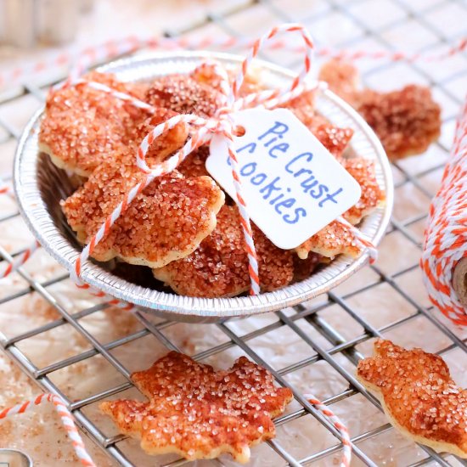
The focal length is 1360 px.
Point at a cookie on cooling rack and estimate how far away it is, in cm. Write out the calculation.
Pixel: (200, 407)
Opposite edges: (104, 411), (290, 399)
Span in the image = sqrt((290 - 104)^2 + (411 - 399)^2) = 186 px
Physical span: about 5.8 cm
Distance from the camera = focal length * physical span / span in the image = 1360 * 5.8 / 186 = 42.4 cm
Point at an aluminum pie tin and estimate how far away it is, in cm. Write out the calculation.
Pixel: (166, 304)
Opposite edges: (19, 199), (391, 205)
Span in the image = sqrt((391 - 19)^2 + (205 - 199)^2) = 372 px
Physical span: about 12.2 cm
Distance from the camera = focal length * physical span / span in the image = 1360 * 12.2 / 372 = 44.6 cm
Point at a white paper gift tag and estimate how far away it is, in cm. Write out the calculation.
Pixel: (283, 177)
Opposite edges: (233, 119), (330, 221)
Span in the image = sqrt((330 - 233)^2 + (221 - 119)^2) = 141 px
Physical span: about 4.5 cm
Distance from the camera = focal length * physical span / span in the image = 1360 * 4.5 / 141 = 43.4 cm
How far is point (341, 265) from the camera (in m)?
0.439
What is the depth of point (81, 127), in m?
0.442
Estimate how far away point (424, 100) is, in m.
0.525
